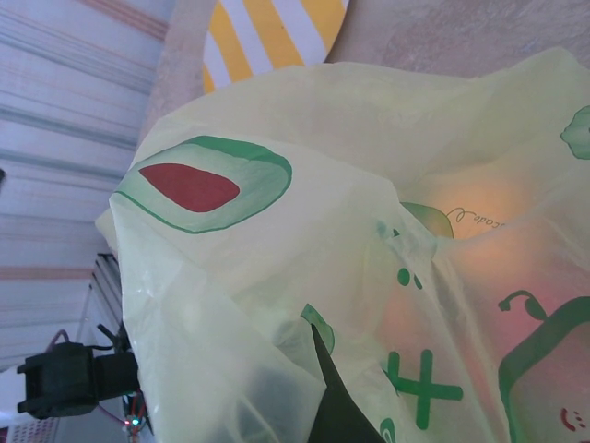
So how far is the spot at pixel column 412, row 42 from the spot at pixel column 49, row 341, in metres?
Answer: 0.892 metres
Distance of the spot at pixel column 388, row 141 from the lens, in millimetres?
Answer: 245 millimetres
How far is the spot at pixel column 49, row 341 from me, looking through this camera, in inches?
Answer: 30.7 inches
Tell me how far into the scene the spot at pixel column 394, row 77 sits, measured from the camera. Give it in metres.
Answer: 0.260 metres
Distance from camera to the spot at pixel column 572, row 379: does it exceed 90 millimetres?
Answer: yes
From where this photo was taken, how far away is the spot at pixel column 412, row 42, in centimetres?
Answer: 29.0 centimetres
